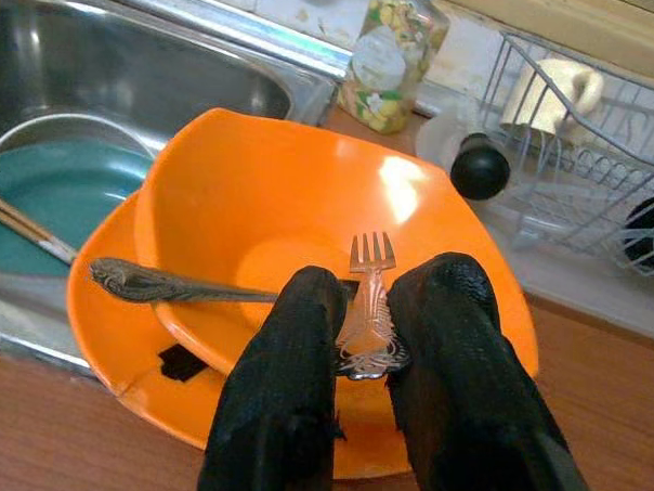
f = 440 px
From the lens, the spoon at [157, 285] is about 15 cm away.
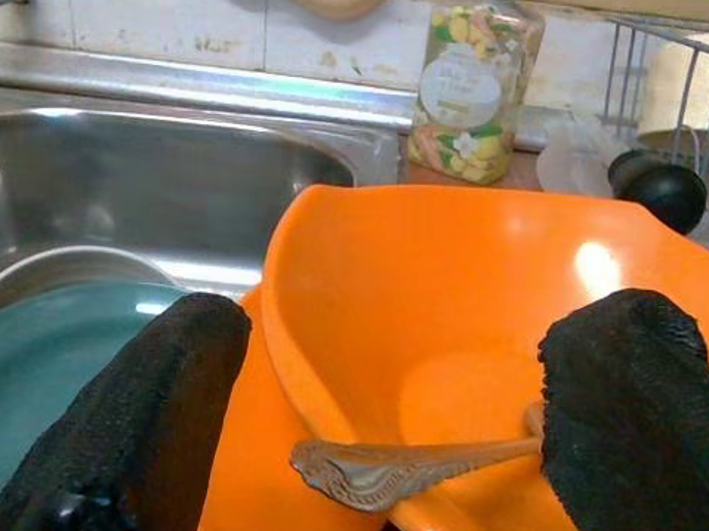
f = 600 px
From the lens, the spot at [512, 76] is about 42 cm away.
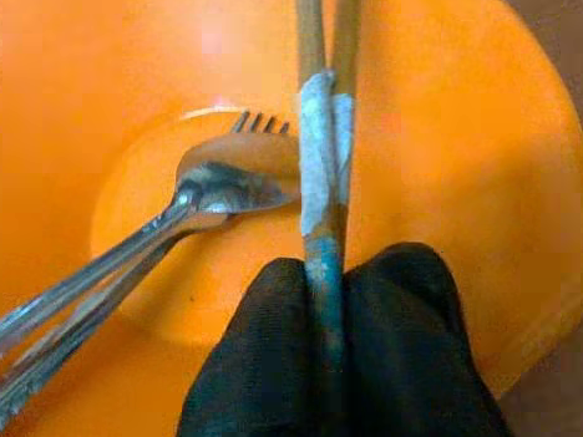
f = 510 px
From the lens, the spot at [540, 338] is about 10 cm away.
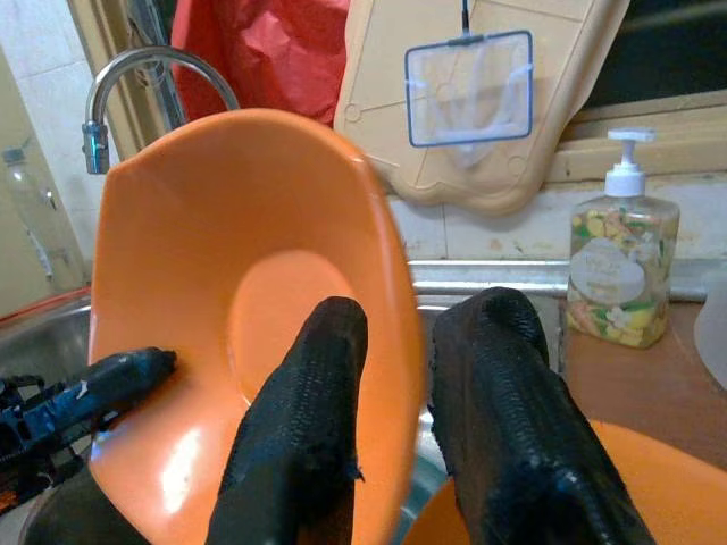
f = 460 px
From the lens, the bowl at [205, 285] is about 26 cm away.
